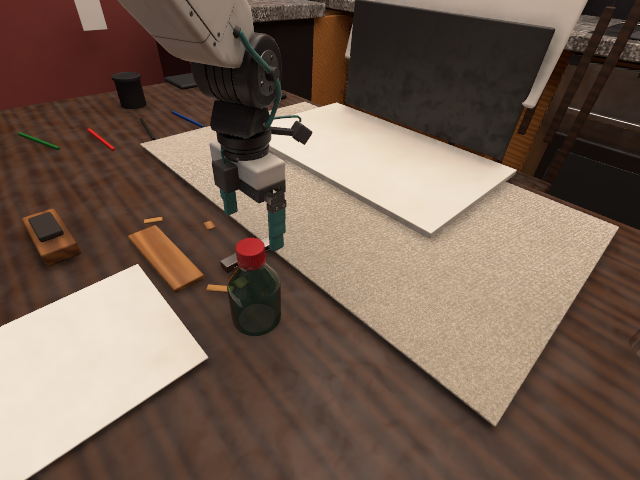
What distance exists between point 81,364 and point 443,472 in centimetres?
42.5

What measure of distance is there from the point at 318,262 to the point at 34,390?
0.389 m

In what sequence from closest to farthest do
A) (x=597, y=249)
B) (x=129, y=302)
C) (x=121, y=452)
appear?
1. (x=121, y=452)
2. (x=129, y=302)
3. (x=597, y=249)

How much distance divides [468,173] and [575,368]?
0.480 meters

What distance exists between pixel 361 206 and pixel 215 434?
47.6cm

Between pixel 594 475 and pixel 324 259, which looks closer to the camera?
pixel 594 475

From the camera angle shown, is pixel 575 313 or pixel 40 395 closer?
pixel 40 395

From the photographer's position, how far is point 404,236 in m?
0.641

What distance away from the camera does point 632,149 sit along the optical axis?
4.957ft

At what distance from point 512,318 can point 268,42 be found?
0.480 m

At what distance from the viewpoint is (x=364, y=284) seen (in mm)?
542

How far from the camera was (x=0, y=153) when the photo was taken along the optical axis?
2.734 ft

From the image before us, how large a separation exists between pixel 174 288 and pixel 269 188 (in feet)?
0.693

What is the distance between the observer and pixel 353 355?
457 mm

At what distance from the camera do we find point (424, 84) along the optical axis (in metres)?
0.916

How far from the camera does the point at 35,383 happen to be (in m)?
0.403

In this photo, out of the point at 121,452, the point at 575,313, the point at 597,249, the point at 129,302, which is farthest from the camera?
the point at 597,249

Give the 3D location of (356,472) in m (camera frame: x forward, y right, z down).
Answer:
(0.354, 0.037, 0.233)

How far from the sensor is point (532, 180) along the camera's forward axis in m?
1.411

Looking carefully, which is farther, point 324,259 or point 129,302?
point 324,259

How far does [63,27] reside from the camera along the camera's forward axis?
235.5 centimetres

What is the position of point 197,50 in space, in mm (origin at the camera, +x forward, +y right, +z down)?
(321, -112, -173)

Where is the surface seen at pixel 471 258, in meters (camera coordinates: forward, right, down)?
(0.602, 0.259, 0.032)
